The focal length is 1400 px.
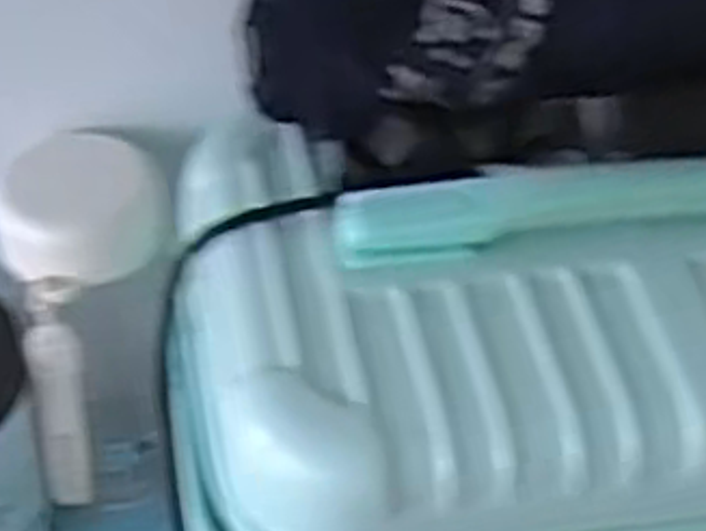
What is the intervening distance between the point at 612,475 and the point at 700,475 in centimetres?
2.9

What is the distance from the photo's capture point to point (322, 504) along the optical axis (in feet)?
1.473

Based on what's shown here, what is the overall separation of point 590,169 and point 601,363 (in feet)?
0.264

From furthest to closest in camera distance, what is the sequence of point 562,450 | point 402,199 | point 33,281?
point 33,281 → point 402,199 → point 562,450

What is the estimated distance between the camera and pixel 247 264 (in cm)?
48.8

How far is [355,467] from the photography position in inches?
17.37

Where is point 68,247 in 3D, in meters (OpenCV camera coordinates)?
(-0.112, -0.007, 0.545)

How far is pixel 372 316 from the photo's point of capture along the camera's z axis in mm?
474

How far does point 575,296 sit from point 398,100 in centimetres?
9.5

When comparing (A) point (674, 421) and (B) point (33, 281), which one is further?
(B) point (33, 281)

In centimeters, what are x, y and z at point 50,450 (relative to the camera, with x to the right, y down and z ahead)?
(-12.6, 7.7, 57.7)

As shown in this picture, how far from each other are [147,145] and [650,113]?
19.9cm

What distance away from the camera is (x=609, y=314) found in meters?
0.482

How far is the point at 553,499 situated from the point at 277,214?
0.143 metres

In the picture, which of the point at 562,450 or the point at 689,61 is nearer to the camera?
the point at 562,450

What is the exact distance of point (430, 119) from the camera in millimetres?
509

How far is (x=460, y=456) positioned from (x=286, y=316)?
0.253 feet

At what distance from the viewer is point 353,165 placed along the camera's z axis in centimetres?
51.2

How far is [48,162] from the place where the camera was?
1.795 feet

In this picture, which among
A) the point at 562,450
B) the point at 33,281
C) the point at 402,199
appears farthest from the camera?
the point at 33,281

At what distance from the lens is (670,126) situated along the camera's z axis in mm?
506

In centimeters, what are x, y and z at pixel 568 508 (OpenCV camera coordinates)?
(6.9, 7.8, 45.3)

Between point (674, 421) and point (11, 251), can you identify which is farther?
point (11, 251)
